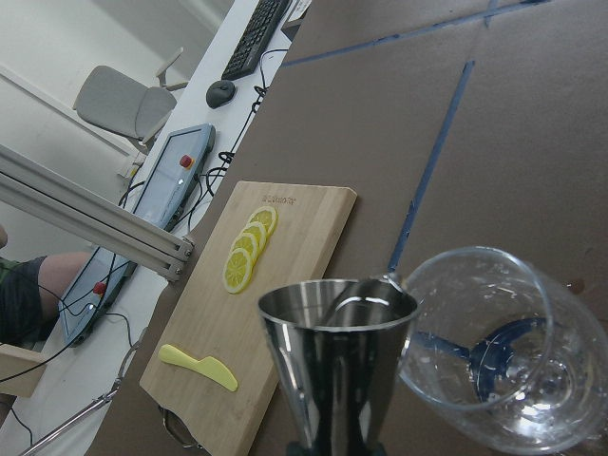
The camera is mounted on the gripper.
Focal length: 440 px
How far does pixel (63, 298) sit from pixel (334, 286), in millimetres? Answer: About 1224 millimetres.
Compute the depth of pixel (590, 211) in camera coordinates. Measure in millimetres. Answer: About 344 millimetres.
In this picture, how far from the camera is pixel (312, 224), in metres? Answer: About 0.527 metres.
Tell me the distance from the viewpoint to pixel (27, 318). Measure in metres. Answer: About 1.363 metres.
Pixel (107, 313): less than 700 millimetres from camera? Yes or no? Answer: No.
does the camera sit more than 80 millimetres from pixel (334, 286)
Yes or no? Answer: Yes.
